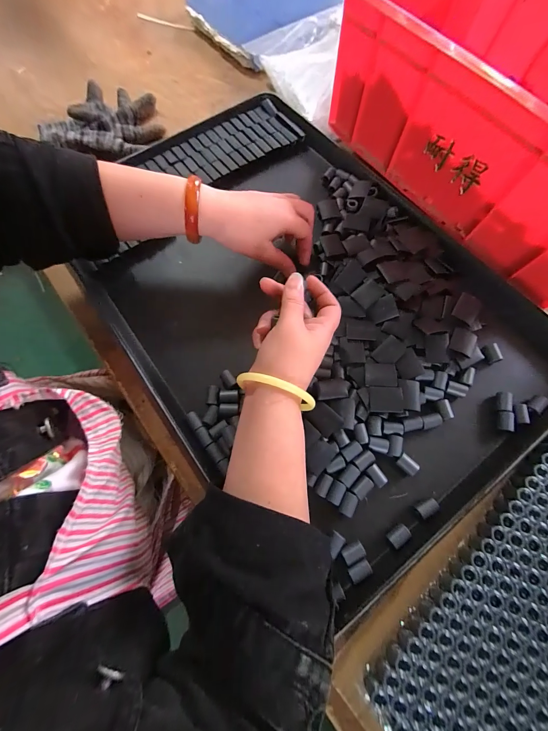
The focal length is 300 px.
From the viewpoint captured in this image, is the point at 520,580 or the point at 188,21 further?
the point at 188,21

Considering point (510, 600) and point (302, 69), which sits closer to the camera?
point (510, 600)

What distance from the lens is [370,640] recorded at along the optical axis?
248 millimetres

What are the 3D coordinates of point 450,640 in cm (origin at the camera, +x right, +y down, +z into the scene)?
(13.7, 21.4, 23.2)

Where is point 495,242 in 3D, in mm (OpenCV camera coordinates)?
(260, -145, 349)

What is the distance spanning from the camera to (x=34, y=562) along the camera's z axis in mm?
169

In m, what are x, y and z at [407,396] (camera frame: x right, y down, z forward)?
(0.135, 0.032, 0.301)

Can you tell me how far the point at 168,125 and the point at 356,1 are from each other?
0.321 m

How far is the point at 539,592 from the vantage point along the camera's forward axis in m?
0.241

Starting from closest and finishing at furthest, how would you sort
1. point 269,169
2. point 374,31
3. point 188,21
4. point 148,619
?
1. point 148,619
2. point 374,31
3. point 269,169
4. point 188,21

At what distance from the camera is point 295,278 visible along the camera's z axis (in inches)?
10.68

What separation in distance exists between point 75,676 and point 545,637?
328 millimetres

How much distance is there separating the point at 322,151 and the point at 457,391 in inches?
15.58

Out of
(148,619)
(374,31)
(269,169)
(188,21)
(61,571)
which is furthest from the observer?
(188,21)

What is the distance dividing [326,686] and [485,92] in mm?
478

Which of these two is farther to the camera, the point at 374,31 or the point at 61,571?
the point at 374,31

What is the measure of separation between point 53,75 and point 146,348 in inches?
25.84

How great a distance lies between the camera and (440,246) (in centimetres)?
36.3

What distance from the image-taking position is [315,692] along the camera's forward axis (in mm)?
175

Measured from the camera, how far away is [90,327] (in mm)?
384

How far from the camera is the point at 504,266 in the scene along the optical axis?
356 mm

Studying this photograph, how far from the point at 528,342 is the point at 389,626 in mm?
321

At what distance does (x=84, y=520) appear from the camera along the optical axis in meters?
0.202
